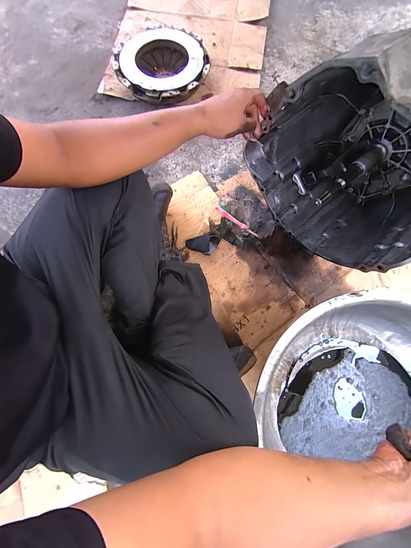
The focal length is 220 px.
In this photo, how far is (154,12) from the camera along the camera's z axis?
32.87 inches

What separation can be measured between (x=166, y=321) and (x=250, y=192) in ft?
1.504

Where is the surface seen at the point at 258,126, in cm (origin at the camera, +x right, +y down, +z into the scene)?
(10.6, -29.7, 43.3)

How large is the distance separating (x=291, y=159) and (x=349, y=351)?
0.523 m

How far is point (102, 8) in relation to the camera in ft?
2.860

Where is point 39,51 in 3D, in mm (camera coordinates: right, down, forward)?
(-612, -820, 793)

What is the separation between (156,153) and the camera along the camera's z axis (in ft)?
1.199

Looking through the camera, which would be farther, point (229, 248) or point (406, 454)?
point (229, 248)

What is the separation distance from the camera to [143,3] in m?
0.846

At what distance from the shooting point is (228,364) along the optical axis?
14.72 inches

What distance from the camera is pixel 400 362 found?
1.764 feet

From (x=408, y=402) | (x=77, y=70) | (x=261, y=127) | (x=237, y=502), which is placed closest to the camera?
(x=237, y=502)

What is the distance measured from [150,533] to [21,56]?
52.48 inches

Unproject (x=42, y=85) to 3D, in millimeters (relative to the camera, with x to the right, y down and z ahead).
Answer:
(-569, -657, 752)

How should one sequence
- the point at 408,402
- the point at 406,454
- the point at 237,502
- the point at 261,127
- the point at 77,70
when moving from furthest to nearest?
the point at 77,70 > the point at 408,402 > the point at 261,127 > the point at 406,454 > the point at 237,502

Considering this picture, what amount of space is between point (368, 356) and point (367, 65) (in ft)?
1.889

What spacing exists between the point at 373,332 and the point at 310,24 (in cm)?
114.0

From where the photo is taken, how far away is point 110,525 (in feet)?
0.518

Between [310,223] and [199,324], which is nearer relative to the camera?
[199,324]

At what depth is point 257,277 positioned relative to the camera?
0.596 meters

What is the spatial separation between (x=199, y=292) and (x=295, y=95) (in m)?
0.425

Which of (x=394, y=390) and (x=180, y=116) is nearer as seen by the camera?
(x=180, y=116)

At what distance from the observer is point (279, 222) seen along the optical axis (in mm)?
624
